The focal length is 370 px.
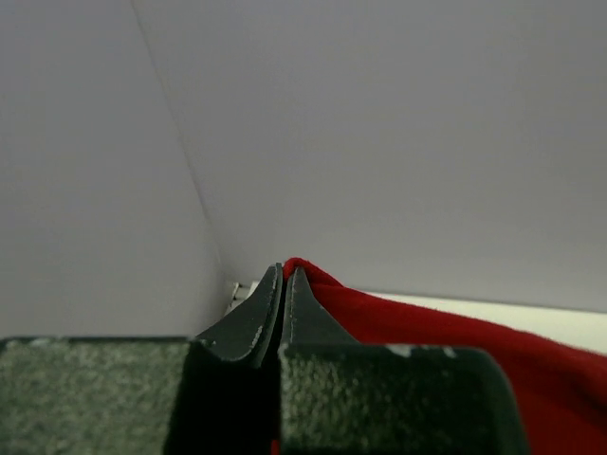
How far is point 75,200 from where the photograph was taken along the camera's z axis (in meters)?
0.345

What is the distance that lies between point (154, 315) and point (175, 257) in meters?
0.085

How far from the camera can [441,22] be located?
1.137 ft

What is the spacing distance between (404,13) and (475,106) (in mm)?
122

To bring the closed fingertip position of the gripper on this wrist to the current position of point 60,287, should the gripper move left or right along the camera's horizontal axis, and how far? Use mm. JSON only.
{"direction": "left", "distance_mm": 213}

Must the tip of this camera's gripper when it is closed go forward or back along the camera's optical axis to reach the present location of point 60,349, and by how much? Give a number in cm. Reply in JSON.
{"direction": "back", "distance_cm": 11.7}

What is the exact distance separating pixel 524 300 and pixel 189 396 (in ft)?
2.118

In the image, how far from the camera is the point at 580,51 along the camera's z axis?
33.8 centimetres

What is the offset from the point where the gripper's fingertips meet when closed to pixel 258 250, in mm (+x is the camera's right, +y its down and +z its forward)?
(-67, 17, 470)

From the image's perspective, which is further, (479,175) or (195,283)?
(195,283)

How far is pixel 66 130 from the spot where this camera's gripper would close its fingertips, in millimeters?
295

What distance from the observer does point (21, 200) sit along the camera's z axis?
0.961 ft

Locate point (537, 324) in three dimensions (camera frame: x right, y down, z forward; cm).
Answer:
(35.0, 14.1, 54.7)

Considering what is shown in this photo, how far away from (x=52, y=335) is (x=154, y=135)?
248 millimetres

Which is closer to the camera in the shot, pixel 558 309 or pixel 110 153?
pixel 110 153

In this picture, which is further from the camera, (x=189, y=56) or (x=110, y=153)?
(x=189, y=56)

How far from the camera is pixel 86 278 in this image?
363mm

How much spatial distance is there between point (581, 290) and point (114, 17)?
2.259 feet

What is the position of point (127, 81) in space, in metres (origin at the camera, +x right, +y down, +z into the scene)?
(-0.191, -0.163, 0.402)

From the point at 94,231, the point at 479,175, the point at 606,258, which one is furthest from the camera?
the point at 606,258

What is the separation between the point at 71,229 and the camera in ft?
1.123

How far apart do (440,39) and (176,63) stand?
29.2 cm

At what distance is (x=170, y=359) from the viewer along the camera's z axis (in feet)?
0.105

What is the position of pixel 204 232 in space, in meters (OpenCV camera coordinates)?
(-0.156, 0.004, 0.593)

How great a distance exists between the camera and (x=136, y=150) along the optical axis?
424mm

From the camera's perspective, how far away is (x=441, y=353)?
3.3cm

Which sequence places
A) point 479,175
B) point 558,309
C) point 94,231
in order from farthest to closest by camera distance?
point 558,309
point 479,175
point 94,231
